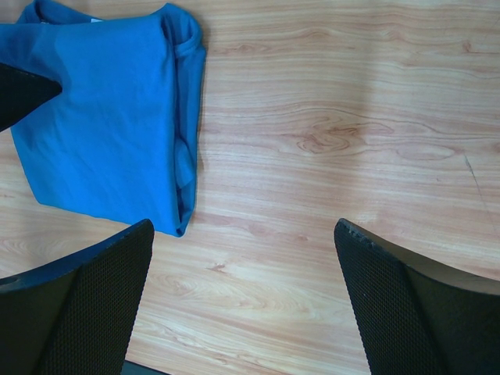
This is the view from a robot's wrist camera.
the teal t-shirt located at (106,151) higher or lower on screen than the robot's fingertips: Higher.
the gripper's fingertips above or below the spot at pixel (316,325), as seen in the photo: Above.
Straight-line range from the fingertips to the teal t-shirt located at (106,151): 8.9 inches.
